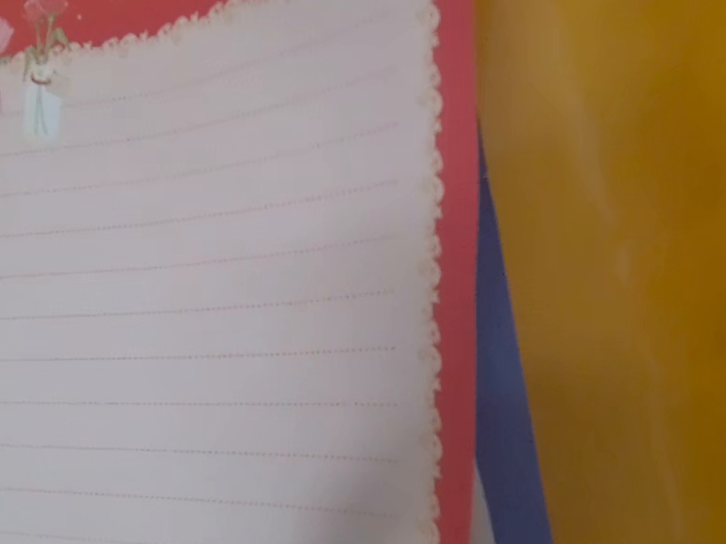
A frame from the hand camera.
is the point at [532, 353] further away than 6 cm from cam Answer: Yes
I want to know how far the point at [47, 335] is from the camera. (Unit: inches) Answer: 5.2 in
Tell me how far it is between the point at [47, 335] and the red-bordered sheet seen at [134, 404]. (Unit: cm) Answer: 2.6 cm
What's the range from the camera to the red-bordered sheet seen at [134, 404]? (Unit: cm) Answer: 12.5 cm
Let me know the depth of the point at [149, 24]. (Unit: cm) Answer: 14.1 cm
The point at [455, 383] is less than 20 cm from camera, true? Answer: Yes
